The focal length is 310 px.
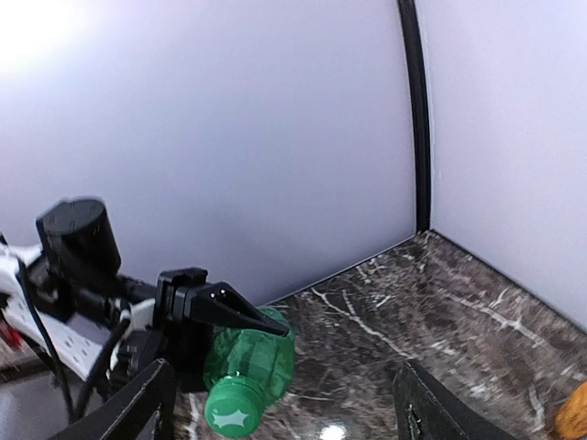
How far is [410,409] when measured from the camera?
0.263 ft

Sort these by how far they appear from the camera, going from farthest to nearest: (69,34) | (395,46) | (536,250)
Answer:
(395,46) > (536,250) > (69,34)

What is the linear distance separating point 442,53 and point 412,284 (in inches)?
19.65

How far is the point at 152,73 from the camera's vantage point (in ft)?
1.46

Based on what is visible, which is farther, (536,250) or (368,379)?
(536,250)

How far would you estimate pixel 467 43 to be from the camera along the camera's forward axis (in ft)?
1.56

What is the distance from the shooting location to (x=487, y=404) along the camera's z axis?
13.77 inches

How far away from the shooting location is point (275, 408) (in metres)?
0.44

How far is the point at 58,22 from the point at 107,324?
0.47 m

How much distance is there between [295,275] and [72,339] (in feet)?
1.60

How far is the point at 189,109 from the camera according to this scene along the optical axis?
49.4cm

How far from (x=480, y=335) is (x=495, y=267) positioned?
22.4 cm

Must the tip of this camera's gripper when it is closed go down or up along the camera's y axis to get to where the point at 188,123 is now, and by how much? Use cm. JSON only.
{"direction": "up", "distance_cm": 21.8}

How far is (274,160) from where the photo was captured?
1.942 ft

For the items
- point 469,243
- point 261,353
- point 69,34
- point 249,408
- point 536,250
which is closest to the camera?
point 249,408

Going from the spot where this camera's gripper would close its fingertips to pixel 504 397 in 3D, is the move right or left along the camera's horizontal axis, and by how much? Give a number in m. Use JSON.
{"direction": "right", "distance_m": 0.338}

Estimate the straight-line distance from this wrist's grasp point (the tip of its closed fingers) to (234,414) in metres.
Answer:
0.07

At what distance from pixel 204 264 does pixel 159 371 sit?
1.809 feet

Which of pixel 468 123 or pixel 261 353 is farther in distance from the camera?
pixel 468 123

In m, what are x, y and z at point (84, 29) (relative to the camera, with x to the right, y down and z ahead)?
(-0.321, -0.306, 0.369)

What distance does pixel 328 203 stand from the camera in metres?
0.68

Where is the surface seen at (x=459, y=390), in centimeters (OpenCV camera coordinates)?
(27.2, 26.5, 38.7)

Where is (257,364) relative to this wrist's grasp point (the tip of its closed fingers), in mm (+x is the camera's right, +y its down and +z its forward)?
(-18, 38, 89)

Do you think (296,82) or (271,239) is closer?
(296,82)

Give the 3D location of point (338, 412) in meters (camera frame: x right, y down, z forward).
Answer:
(0.082, 0.293, 0.413)

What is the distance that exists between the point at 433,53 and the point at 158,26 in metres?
0.55

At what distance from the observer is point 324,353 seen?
520mm
